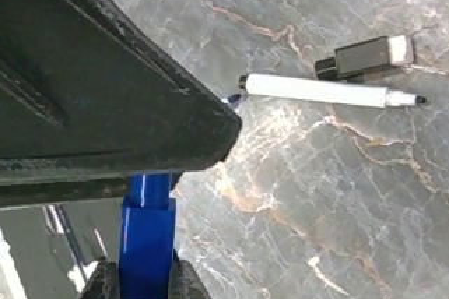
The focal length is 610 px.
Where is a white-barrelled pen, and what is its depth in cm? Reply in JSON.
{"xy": [258, 84], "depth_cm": 29.1}
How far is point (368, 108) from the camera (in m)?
0.270
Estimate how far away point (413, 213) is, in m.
0.262
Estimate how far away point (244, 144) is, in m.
0.306
